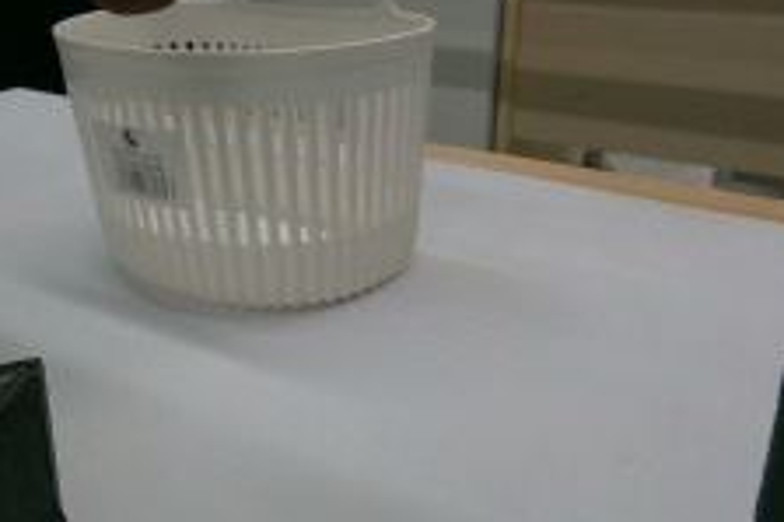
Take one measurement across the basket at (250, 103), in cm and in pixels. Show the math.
Physical size: about 13.9 cm
Opposite edges: (88, 160), (428, 75)
Apparent size = sqrt((428 - 88)^2 + (160 - 75)^2) = 350 px
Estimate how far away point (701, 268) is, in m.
0.336
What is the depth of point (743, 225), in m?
0.375
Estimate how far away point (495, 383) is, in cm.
26.3
